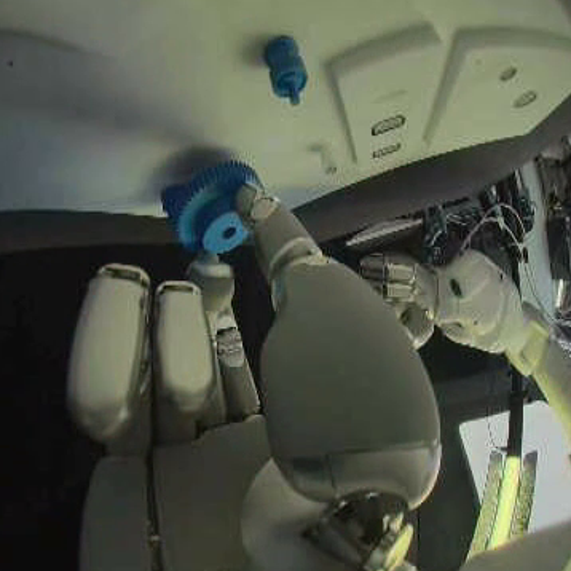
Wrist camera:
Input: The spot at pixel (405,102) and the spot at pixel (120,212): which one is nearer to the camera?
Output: That would be the spot at pixel (405,102).
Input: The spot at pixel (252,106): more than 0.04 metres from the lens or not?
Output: Yep.
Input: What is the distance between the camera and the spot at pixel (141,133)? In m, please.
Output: It's 0.076 metres away.
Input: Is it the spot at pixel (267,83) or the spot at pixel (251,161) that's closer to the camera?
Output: That would be the spot at pixel (267,83).
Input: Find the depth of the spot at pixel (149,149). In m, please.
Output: The spot at pixel (149,149) sits about 0.088 metres away.
